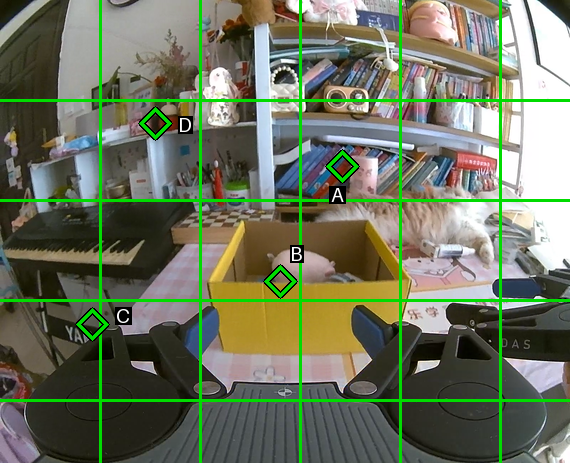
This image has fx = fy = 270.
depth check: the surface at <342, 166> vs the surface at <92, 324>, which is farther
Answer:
That would be the surface at <92, 324>.
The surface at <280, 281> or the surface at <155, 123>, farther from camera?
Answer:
The surface at <155, 123> is the more distant one.
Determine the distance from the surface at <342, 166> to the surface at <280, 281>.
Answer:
Around 0.518 meters.
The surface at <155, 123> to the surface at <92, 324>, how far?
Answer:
approx 1.065 meters
